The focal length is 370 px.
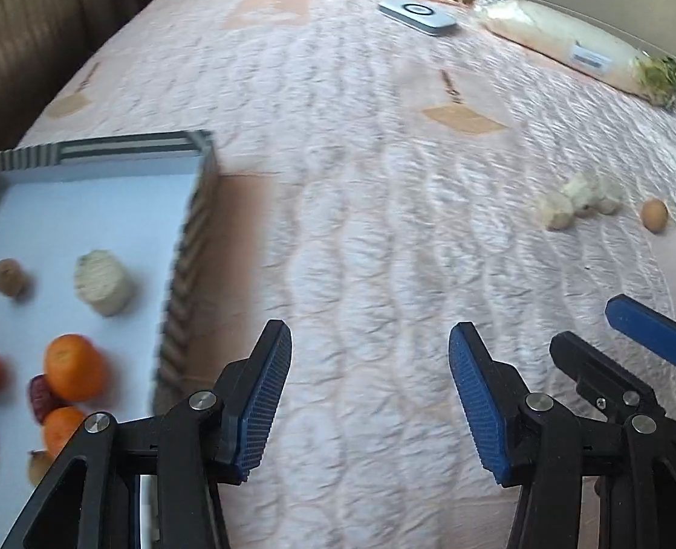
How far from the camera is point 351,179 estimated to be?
0.238 meters

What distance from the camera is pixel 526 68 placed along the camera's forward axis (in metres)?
0.349

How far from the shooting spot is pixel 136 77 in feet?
0.979

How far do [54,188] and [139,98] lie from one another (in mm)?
117

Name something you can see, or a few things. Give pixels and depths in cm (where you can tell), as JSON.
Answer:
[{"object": "striped box", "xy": [132, 147], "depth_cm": 20.8}, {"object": "pale chunk", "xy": [103, 283], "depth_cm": 16.9}, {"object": "small brown fruit", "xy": [11, 277]}, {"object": "brown round fruit", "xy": [655, 214], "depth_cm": 22.4}, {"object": "bagged white radish", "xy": [573, 41], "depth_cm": 32.6}]

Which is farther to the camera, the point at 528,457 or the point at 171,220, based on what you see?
the point at 171,220

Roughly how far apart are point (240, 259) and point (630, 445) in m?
0.194

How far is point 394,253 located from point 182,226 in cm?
11.7

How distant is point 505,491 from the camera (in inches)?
5.78

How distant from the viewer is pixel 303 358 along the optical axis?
17.9cm

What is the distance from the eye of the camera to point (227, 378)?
93 mm

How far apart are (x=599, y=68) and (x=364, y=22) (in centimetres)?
31.1

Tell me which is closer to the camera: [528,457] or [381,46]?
[528,457]

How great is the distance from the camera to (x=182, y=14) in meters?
0.383

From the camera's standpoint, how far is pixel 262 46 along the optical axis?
0.329 m

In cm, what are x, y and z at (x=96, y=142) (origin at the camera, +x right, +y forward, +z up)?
(-16.5, 20.1, 8.4)

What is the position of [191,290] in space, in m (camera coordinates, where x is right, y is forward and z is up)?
(-0.076, 0.183, -0.009)

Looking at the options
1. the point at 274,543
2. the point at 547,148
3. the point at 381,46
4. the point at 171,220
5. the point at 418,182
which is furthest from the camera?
the point at 381,46
